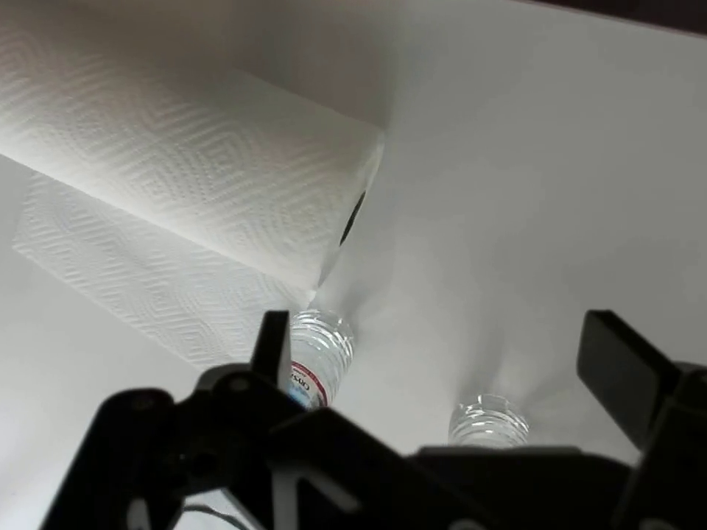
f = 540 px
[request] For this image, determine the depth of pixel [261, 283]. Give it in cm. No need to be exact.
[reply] 48 cm or so.
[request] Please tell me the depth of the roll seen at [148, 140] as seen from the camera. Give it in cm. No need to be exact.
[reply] The depth is 33 cm.
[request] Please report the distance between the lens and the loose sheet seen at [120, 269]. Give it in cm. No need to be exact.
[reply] That's 51 cm.
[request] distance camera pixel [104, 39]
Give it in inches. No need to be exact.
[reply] It's about 13 in away.
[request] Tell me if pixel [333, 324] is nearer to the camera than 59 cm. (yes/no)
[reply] yes
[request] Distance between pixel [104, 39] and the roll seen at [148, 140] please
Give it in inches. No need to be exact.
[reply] Best guess: 3 in.
